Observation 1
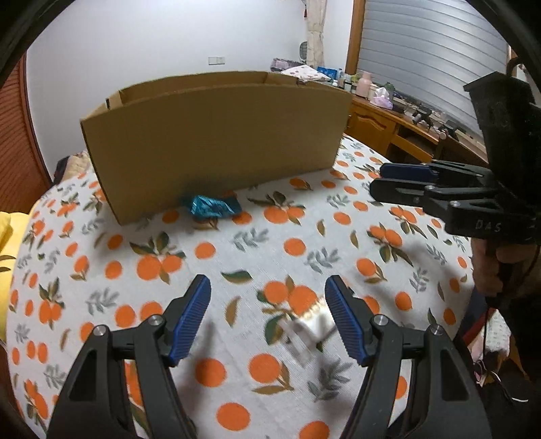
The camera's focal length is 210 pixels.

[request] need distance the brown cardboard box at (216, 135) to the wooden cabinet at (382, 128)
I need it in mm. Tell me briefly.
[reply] My estimate is 1352 millimetres.
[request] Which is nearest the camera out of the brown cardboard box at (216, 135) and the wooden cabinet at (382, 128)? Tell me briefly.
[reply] That's the brown cardboard box.
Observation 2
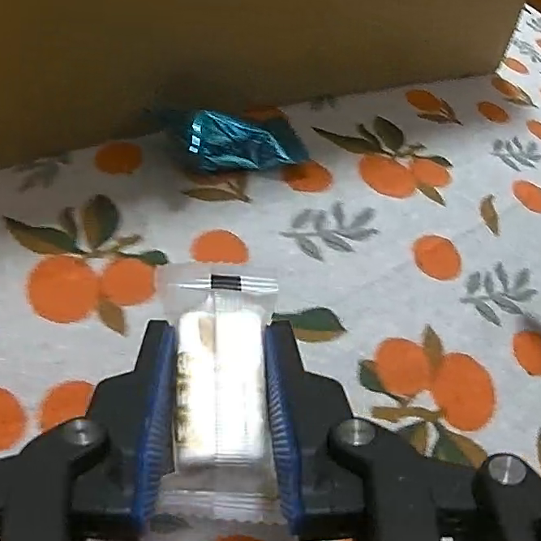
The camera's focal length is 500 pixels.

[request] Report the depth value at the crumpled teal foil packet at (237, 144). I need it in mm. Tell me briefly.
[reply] Depth: 188 millimetres.
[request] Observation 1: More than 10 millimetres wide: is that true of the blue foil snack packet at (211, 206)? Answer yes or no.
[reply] Yes.
